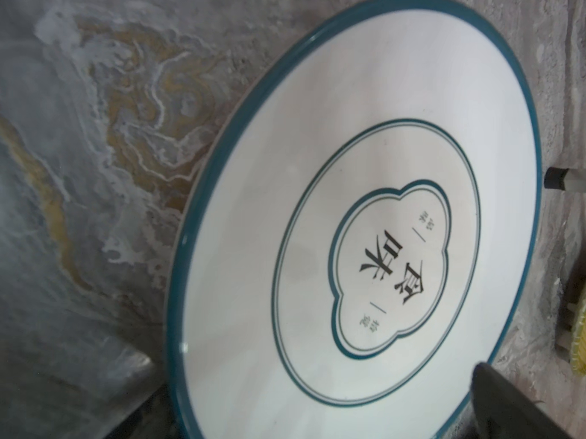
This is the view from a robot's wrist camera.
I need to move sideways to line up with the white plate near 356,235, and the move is 11 mm right.
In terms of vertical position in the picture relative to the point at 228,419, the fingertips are further up.
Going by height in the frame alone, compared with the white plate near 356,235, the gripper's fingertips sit lower.
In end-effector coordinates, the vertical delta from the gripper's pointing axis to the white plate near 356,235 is 27 mm up.
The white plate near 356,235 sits 122 mm from the camera.
